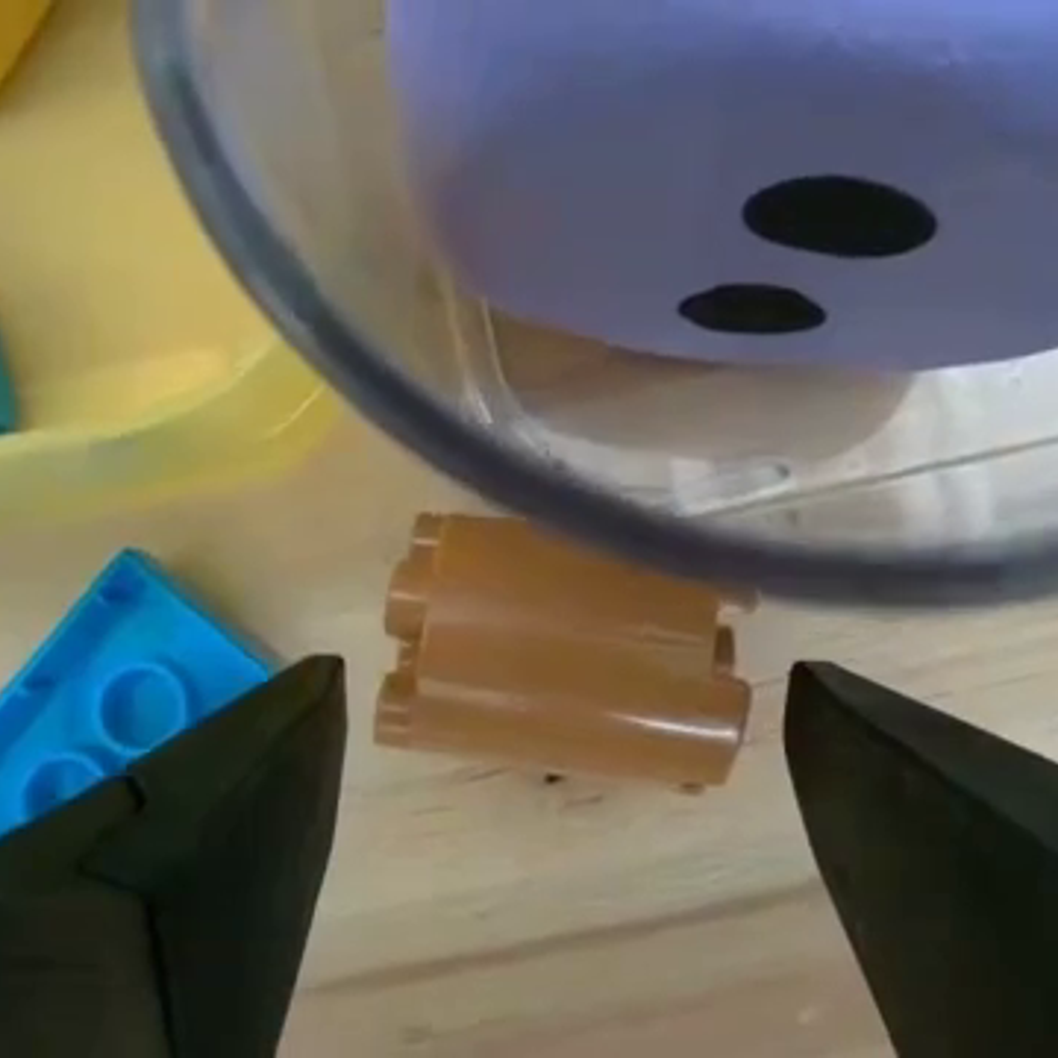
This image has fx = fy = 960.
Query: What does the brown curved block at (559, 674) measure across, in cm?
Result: 2.7 cm.
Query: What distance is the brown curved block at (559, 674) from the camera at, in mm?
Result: 110 mm.
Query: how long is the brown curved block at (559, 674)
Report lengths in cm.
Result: 4.2 cm.
